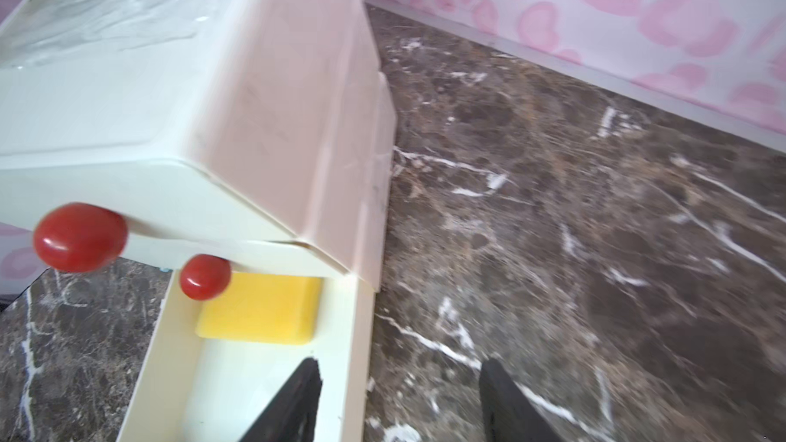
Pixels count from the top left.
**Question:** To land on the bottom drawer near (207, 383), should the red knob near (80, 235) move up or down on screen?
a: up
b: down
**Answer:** b: down

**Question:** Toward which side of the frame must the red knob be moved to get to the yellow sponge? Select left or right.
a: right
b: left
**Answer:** a: right

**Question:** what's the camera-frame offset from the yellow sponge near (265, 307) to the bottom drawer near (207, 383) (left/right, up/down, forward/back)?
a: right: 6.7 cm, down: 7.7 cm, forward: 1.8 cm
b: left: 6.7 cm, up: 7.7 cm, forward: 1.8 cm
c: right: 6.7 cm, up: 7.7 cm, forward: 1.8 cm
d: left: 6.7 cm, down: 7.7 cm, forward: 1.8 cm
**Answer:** d: left: 6.7 cm, down: 7.7 cm, forward: 1.8 cm

